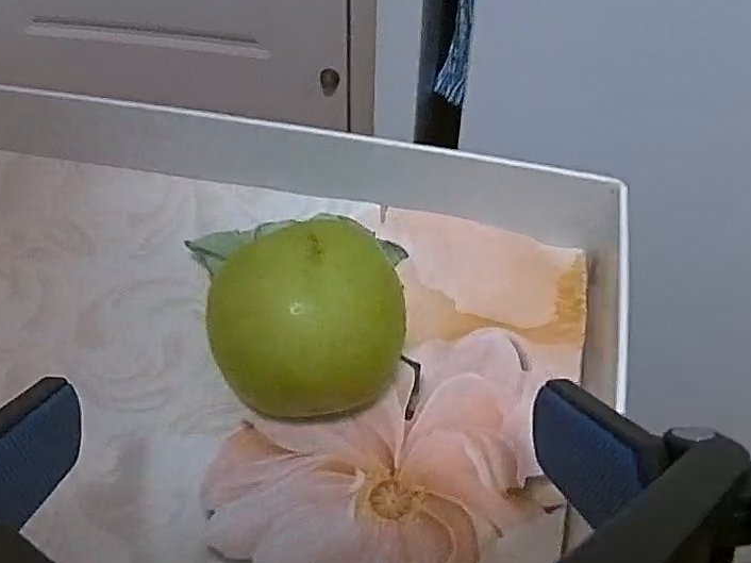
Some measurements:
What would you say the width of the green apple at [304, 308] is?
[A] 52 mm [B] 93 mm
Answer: [A]
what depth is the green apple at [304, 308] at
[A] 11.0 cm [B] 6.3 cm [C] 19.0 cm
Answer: [C]
